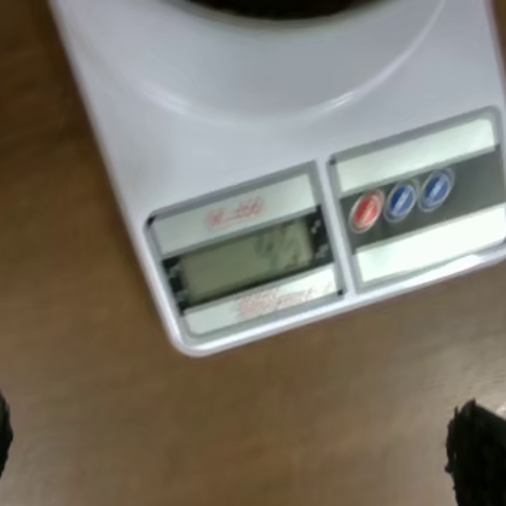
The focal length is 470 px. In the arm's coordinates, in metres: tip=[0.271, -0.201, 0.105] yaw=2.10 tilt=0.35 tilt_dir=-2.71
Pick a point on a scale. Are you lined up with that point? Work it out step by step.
Scale: at (305, 136)
Spot straight below the gripper: (227, 318)
Gap right in the picture ≈ 0.029 m
Gap up in the picture ≈ 0.071 m
Picture right, in the arm's axes = (cos(yaw), sin(yaw)) = (cos(2.10), sin(2.10)) = (-0.505, 0.863)
Picture up, in the arm's axes = (-sin(yaw), cos(yaw)) = (-0.863, -0.505)
Move = gap right × picture right + gap up × picture up = 0.029 × (-0.505, 0.863) + 0.071 × (-0.863, -0.505) = (-0.076, -0.011) m
New position = tip + move = (0.271, -0.201) + (-0.076, -0.011) = (0.195, -0.212) m
Length of the move = √((-0.076)² + (-0.011)²) = 0.077 m
Lined up (within 0.02 m)? 0.077 ≥ 0.02, so no
